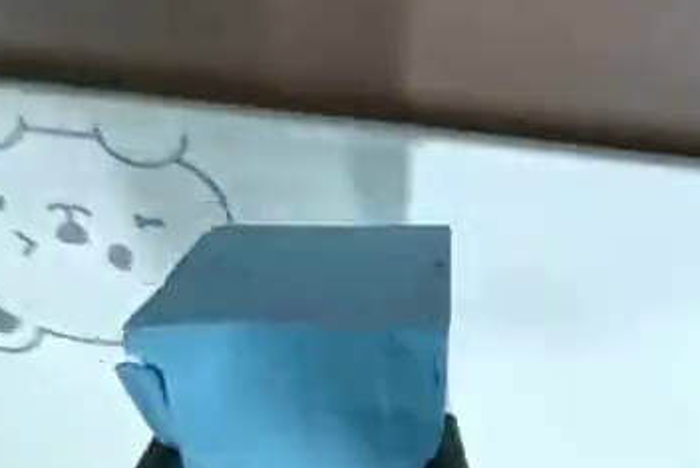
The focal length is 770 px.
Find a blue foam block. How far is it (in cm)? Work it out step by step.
Location: (289, 349)
Edge pixels: (150, 423), (442, 423)
Span in the image = 442 - 150 = 292 px
Actual span ≈ 4.9 cm
Depth = focal length · actual span / span in the image = 770 · 4.9 / 292 = 12.9 cm
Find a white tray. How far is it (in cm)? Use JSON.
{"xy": [679, 331], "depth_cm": 20.8}
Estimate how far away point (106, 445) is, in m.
0.267
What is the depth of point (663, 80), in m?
0.183
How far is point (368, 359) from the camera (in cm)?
12.2
